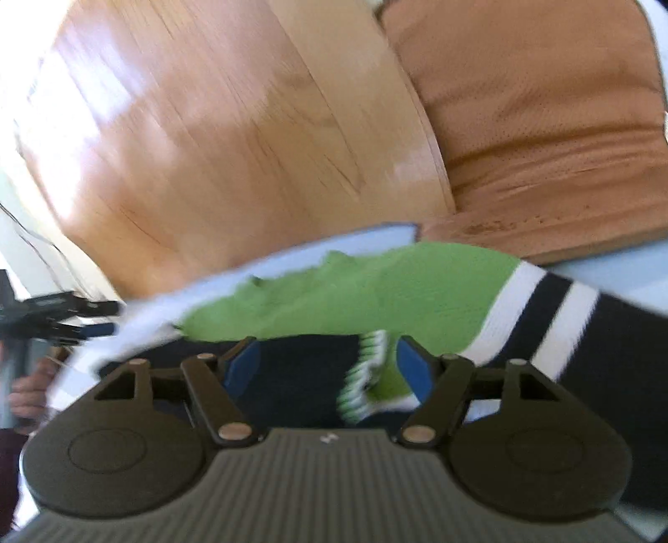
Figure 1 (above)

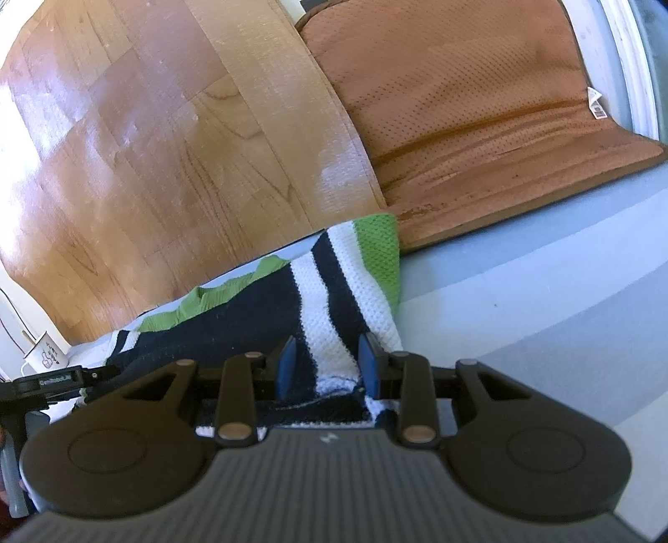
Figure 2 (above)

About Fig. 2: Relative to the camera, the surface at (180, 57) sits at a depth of 281 millimetres.
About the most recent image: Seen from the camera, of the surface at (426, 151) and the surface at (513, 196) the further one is the surface at (426, 151).
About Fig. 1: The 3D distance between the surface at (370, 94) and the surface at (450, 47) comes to 94 millimetres.
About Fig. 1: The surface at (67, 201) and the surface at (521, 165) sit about 789 millimetres from each other.
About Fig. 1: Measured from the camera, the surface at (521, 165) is 244 millimetres away.
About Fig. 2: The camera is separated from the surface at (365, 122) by 306 millimetres.
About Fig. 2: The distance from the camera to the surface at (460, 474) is 42 millimetres.
